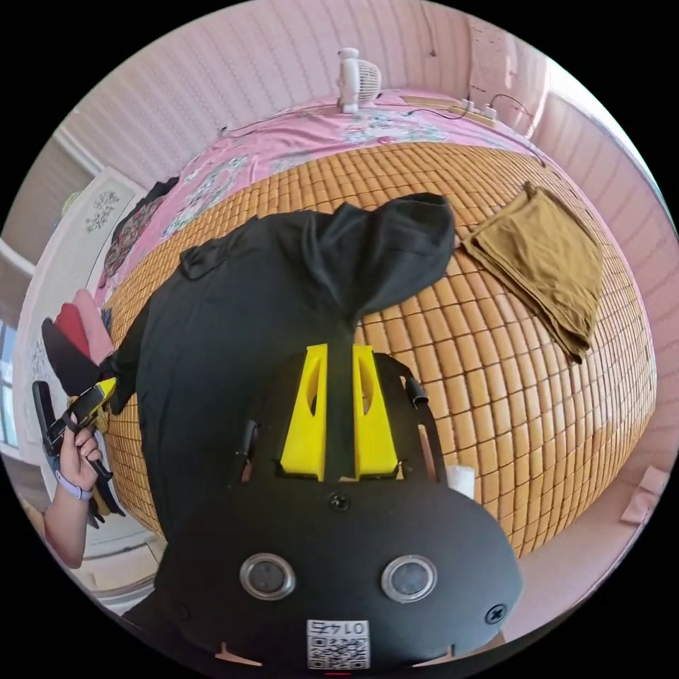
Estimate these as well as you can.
> how far away is the spot at pixel column 322, row 192 from the camera in this shot
Roughly 305 millimeters from the viewpoint.
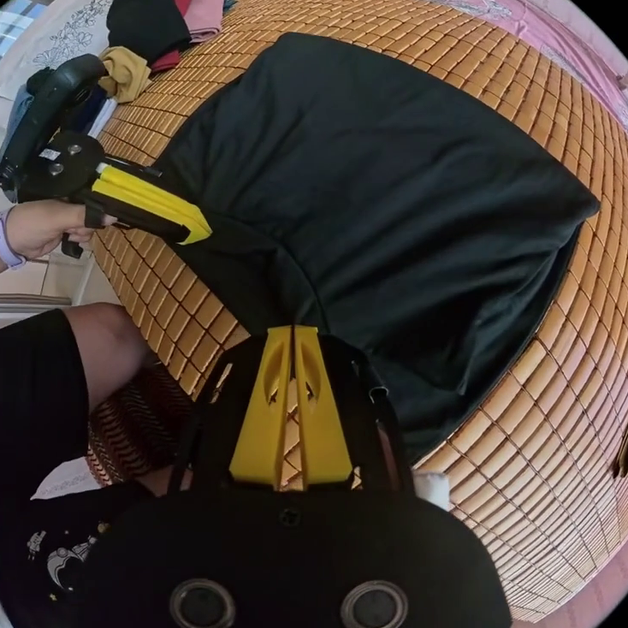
> how far away is the spot at pixel column 349, row 319 from the camera in this shot
Roughly 181 millimeters from the viewpoint.
